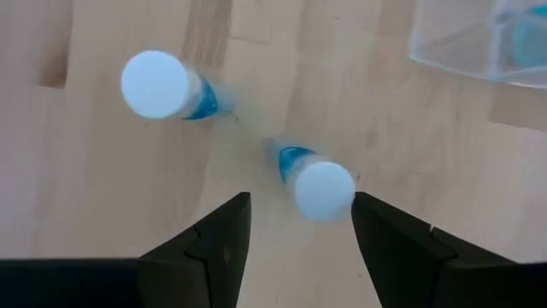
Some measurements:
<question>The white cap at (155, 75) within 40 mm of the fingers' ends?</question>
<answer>No</answer>
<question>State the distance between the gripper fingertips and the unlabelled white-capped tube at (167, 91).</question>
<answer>63 mm</answer>
